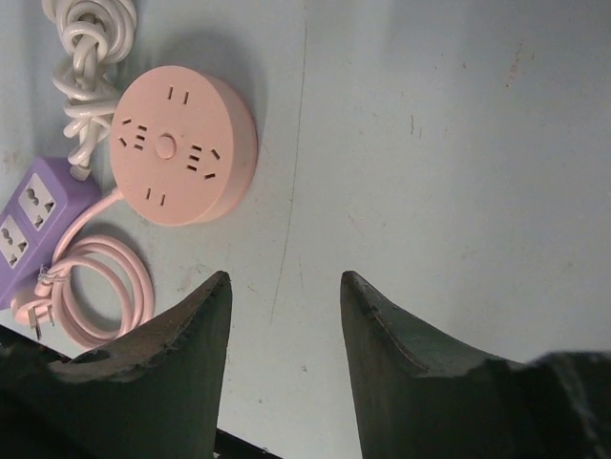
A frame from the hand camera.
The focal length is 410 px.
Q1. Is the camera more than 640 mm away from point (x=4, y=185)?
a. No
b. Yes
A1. a

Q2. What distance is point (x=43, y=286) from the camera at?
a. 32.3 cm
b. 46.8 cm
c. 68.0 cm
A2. a

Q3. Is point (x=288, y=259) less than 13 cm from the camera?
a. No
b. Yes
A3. a

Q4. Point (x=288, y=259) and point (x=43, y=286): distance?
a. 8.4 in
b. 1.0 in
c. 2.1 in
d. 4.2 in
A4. a

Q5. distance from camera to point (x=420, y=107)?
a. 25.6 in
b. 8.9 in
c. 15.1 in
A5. b

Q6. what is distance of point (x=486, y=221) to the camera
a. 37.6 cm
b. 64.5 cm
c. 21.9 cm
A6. c

